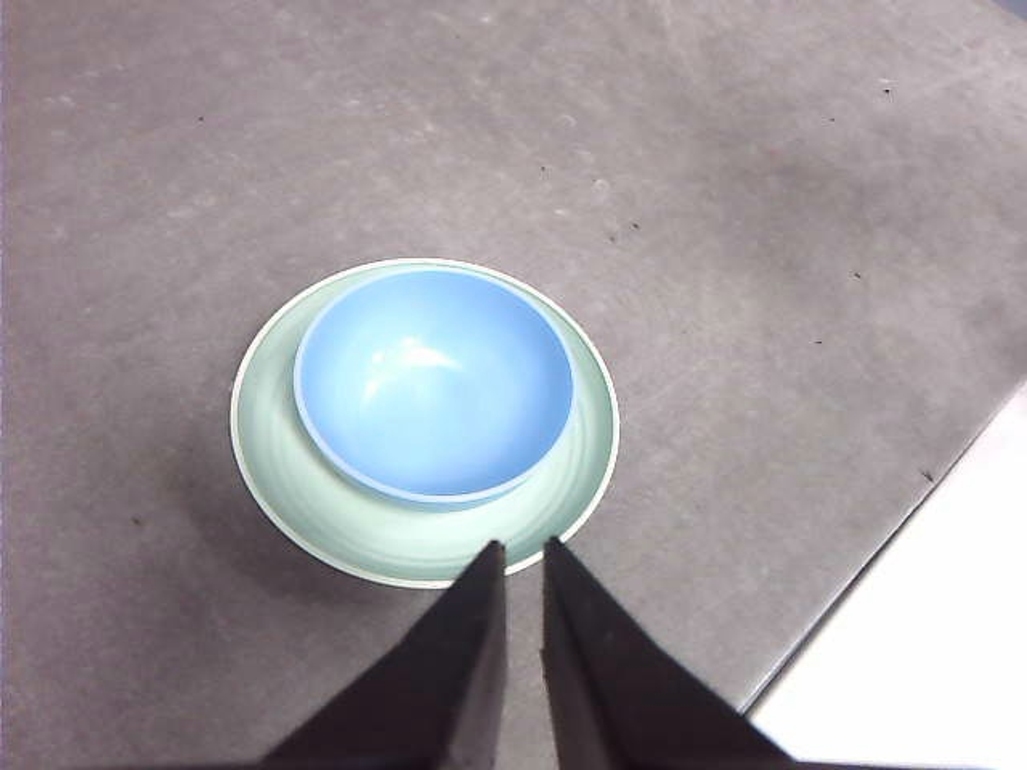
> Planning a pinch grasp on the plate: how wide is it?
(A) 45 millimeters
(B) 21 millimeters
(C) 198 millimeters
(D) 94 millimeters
C
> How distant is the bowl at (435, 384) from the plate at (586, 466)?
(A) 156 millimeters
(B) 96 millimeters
B
